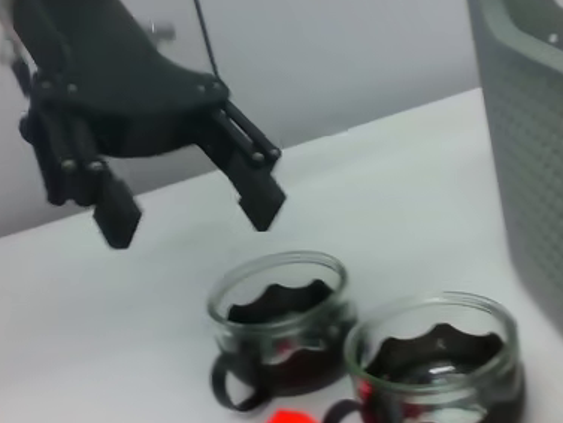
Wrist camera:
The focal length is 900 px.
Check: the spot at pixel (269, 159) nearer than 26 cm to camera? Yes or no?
No
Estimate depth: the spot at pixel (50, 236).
Looks like 75.3 cm.
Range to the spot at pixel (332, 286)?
It's roughly 50.3 cm from the lens.
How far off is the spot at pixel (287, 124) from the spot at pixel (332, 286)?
The distance is about 36.6 cm.
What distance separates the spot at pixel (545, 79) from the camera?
Around 37.3 cm.
